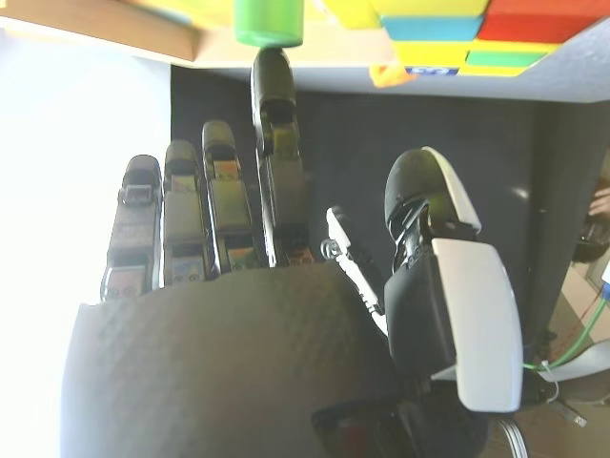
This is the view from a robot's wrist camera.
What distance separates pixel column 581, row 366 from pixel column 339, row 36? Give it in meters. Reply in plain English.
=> distance from pixel column 581, row 366 to pixel column 339, row 36 is roughly 0.513 m
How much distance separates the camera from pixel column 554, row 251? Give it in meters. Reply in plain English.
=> Relative to the camera, pixel column 554, row 251 sits at a depth of 0.881 m.
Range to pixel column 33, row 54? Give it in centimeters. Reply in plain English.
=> Pixel column 33, row 54 sits 26.3 cm from the camera.
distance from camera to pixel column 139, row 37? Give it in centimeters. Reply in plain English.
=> Seen from the camera, pixel column 139, row 37 lies at a depth of 18.2 cm.
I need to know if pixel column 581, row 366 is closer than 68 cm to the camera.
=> yes
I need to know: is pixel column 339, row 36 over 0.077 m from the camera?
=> yes
